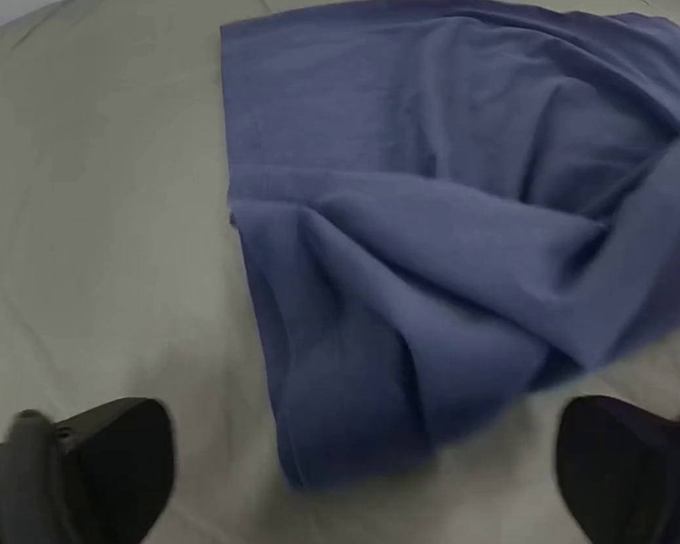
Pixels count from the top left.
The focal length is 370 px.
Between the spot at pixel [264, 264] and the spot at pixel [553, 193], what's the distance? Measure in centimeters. Roughly 14.9 cm
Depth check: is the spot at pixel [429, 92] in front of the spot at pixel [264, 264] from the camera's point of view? No
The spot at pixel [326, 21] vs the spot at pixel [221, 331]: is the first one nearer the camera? No
